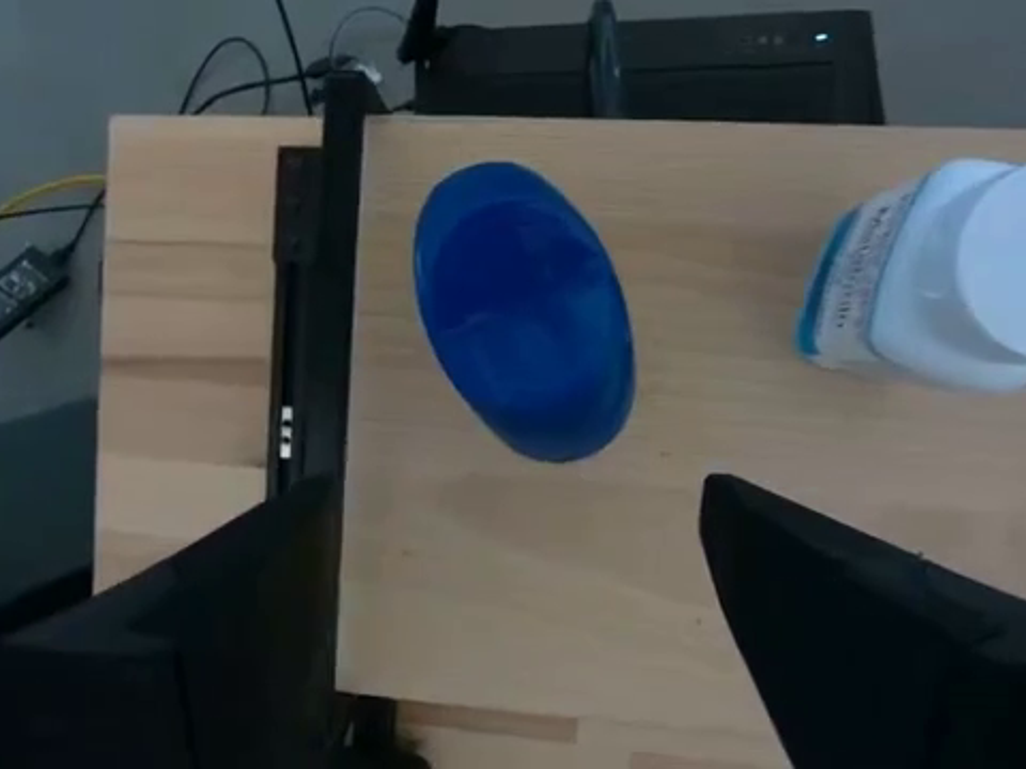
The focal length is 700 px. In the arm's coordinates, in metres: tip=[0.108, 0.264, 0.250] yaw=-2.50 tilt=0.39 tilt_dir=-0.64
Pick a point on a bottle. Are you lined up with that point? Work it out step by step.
Bottle: at (975, 268)
Spot straight below the gripper: (541, 458)
Offset right in the picture ≈ 0.084 m
Offset up in the picture ≈ 0.042 m
Picture right, in the arm's axes = (cos(yaw), sin(yaw)) = (cos(-2.50), sin(-2.50)) = (-0.801, -0.598)
Picture up, in the arm's axes = (-sin(yaw), cos(yaw)) = (0.598, -0.801)
Move = offset right × picture right + offset up × picture up = 0.084 × (-0.801, -0.598) + 0.042 × (0.598, -0.801) = (-0.042, -0.084) m
Goal = tip + move = (0.108, 0.264) + (-0.042, -0.084) = (0.066, 0.180) m
Length of the move = √((-0.042)² + (-0.084)²) = 0.094 m
Lined up (within 0.02 m)? 0.094 ≥ 0.02, so no
